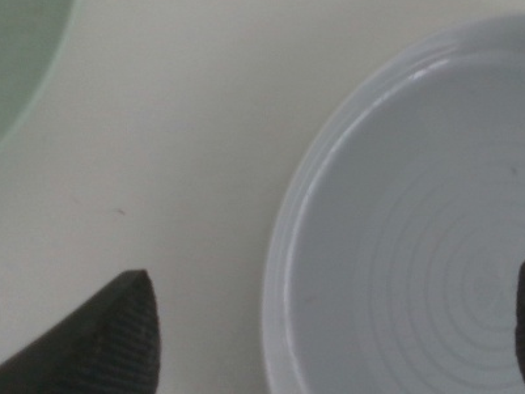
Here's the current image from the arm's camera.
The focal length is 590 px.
Query: Tell me whether the jaws would still fall short of the pale grey bowl seen at <506, 212> once pushed 50 millimeters along their axis.
Result: Yep
Query: Is the pale grey bowl seen at <506, 212> left or right of the gripper, and by how much, in millimetres?
Result: right by 63
